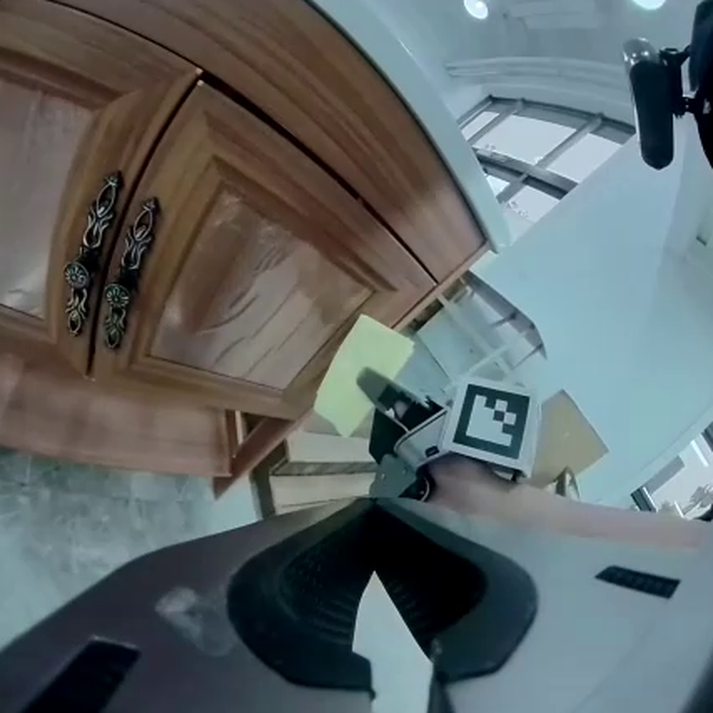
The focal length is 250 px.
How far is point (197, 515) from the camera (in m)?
0.475
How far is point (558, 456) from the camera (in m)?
1.557
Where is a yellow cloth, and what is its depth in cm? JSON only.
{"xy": [371, 346], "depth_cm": 28.9}
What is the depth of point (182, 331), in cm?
20.4
